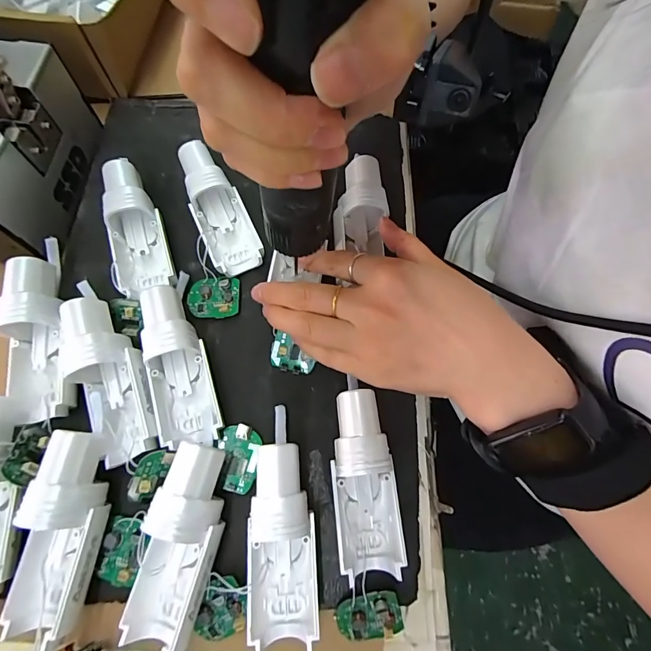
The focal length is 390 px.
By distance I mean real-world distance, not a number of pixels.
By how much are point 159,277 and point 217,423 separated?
0.11m

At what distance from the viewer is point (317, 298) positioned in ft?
0.68

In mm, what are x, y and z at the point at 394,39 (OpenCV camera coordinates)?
(18, -75, 96)

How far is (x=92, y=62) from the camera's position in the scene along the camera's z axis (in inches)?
11.14

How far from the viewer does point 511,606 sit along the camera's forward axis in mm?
865

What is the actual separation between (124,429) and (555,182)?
0.933ft

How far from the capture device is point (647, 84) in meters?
0.16

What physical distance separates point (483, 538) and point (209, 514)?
32.2cm

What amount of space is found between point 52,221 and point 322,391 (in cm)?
22.1

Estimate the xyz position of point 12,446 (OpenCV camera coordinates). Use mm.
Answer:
(-163, 62, 210)

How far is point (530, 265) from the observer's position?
234mm

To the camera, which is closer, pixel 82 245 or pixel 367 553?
pixel 367 553

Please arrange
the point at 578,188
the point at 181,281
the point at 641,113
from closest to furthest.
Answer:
the point at 641,113 < the point at 578,188 < the point at 181,281

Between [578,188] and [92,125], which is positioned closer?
[578,188]

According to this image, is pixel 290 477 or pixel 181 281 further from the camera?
pixel 181 281

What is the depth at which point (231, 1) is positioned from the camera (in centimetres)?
8.2

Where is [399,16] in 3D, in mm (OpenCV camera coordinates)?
(19, -79, 93)

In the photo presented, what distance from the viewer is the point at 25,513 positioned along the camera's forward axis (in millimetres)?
192

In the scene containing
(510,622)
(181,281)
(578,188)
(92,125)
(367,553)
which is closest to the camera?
(578,188)

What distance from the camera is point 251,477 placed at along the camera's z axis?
232mm

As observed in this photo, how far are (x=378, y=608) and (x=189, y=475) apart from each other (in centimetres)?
11.7

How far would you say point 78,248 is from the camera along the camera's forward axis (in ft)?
0.90

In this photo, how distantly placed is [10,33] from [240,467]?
0.33 m
